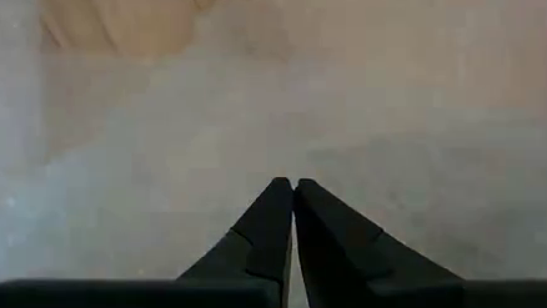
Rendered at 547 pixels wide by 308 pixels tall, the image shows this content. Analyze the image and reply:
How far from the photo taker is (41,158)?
225mm

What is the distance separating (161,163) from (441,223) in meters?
0.168

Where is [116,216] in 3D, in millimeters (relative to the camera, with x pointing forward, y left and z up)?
(246, 95, -38)

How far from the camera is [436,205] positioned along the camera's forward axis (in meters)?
0.239

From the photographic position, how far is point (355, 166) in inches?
8.88

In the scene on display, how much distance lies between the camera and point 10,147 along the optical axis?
0.221 meters

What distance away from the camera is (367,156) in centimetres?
22.2

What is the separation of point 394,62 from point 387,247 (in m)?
0.144

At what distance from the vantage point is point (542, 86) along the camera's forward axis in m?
0.200

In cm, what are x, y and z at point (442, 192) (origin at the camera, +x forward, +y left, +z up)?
(23.5, -9.7, -2.2)

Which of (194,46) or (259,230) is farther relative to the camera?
(194,46)

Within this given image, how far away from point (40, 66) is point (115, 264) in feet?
0.450

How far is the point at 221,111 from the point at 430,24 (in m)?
0.109

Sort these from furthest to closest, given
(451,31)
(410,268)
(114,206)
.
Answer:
1. (114,206)
2. (451,31)
3. (410,268)

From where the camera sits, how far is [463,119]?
0.210 m

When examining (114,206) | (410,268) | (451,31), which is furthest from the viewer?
(114,206)

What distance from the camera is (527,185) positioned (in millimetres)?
230

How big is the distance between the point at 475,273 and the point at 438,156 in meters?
0.096

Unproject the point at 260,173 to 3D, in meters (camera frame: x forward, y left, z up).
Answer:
(0.228, 0.007, -0.011)

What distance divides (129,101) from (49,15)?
0.175 feet

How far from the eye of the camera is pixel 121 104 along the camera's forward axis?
0.677 ft

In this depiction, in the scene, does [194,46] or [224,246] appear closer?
[224,246]
